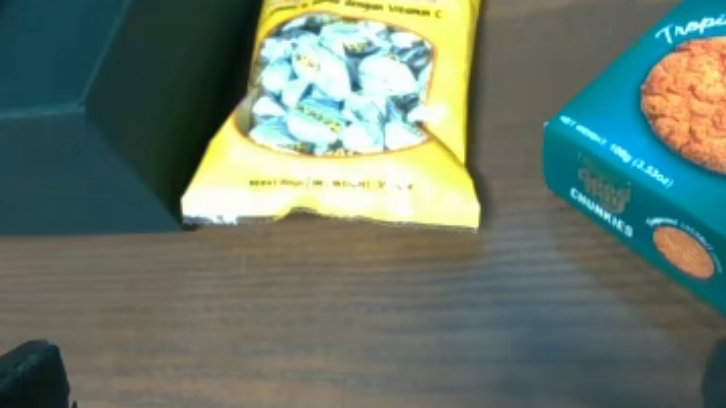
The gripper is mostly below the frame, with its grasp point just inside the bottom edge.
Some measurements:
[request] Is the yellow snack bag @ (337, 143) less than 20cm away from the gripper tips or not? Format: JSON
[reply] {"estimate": true}
